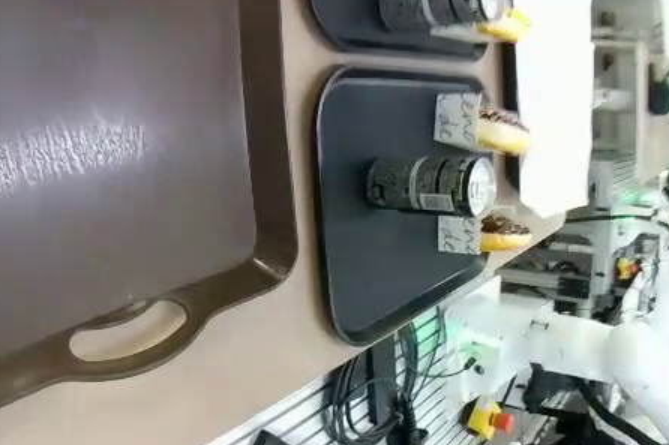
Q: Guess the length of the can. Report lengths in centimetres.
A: 11.9 cm
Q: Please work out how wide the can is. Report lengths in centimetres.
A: 5.1 cm
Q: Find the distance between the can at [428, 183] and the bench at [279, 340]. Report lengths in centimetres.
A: 18.3 cm
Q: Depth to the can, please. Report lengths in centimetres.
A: 46.0 cm
